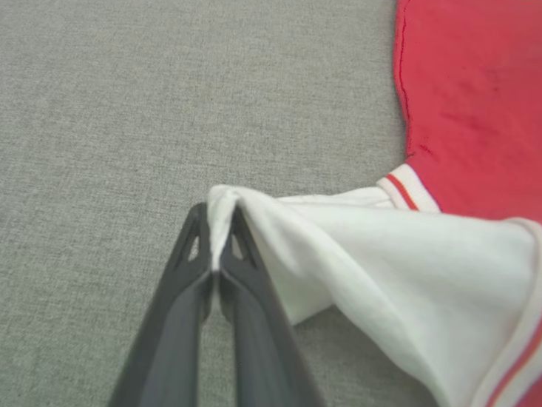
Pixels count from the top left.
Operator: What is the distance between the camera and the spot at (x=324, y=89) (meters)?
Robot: Around 0.210m
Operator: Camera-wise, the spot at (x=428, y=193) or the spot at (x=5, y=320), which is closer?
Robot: The spot at (x=5, y=320)
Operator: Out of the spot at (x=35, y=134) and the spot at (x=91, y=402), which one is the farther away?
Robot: The spot at (x=35, y=134)
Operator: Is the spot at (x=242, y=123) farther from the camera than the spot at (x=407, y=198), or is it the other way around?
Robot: The spot at (x=242, y=123)
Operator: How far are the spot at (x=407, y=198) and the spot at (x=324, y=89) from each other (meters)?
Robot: Around 0.084m
